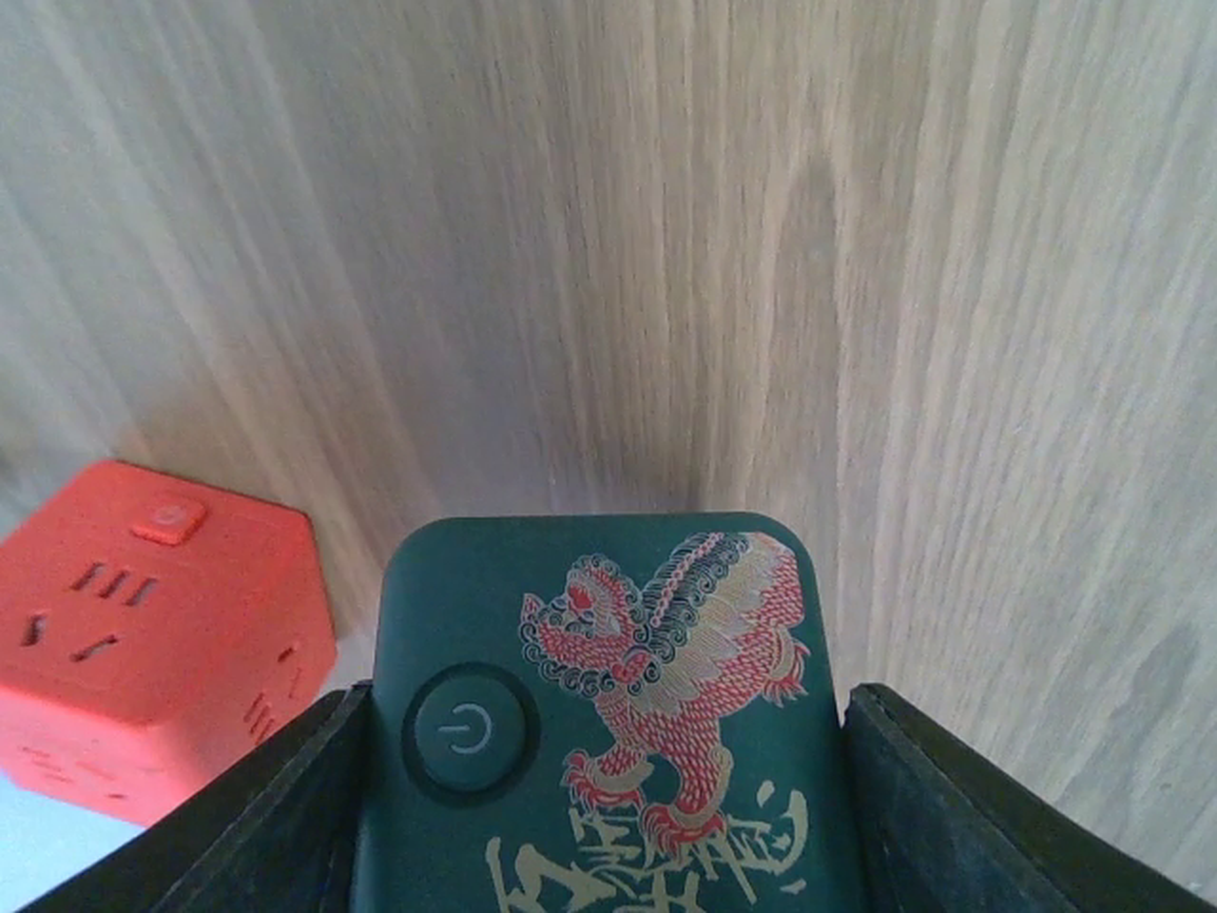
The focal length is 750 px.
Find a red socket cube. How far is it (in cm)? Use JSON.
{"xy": [153, 638], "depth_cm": 15.0}
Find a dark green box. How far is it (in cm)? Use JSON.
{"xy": [609, 704], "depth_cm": 8.4}
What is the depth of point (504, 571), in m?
0.09
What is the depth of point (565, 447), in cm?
14.7
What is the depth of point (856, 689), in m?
0.09
